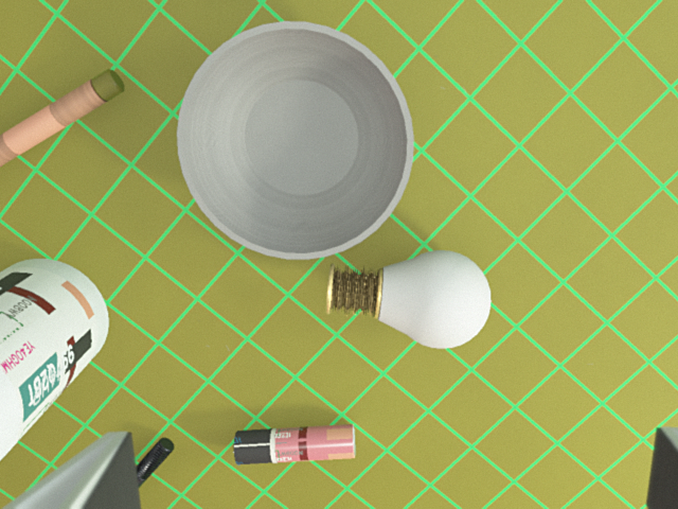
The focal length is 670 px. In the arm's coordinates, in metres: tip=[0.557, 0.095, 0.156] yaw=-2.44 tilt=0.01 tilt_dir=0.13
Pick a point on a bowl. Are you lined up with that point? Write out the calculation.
Bowl: at (295, 140)
Going straight down, the gripper lands at: (377, 197)
Offset right in the image ≈ -0.040 m
Offset up in the image ≈ 0.025 m
Image right, in the arm's axes = (cos(yaw), sin(yaw)) = (cos(-2.44), sin(-2.44)) = (-0.764, -0.645)
Image up, in the arm's axes = (-sin(yaw), cos(yaw)) = (0.645, -0.764)
Move = offset right · image right + offset up · image up = -0.040 · (-0.764, -0.645) + 0.025 · (0.645, -0.764) = (0.047, 0.007) m
New position = tip + move = (0.557, 0.095) + (0.047, 0.007) = (0.604, 0.102) m
Length of the move = √(0.047² + 0.007²) = 0.048 m
Lined up (within 0.02 m)? 0.048 ≥ 0.02, so no
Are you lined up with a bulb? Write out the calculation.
Bulb: at (418, 297)
Going straight down, the gripper lands at: (377, 197)
Offset right in the image ≈ 0.018 m
Offset up in the image ≈ -0.042 m
Image right, in the arm's axes = (cos(yaw), sin(yaw)) = (cos(-2.44), sin(-2.44)) = (-0.764, -0.645)
Image up, in the arm's axes = (-sin(yaw), cos(yaw)) = (0.645, -0.764)
Move = offset right · image right + offset up · image up = 0.018 · (-0.764, -0.645) + (-0.042) · (0.645, -0.764) = (-0.041, 0.020) m
New position = tip + move = (0.557, 0.095) + (-0.041, 0.020) = (0.516, 0.115) m
Length of the move = √((-0.041)² + 0.020²) = 0.046 m
Lined up (within 0.02 m)? 0.046 ≥ 0.02, so no
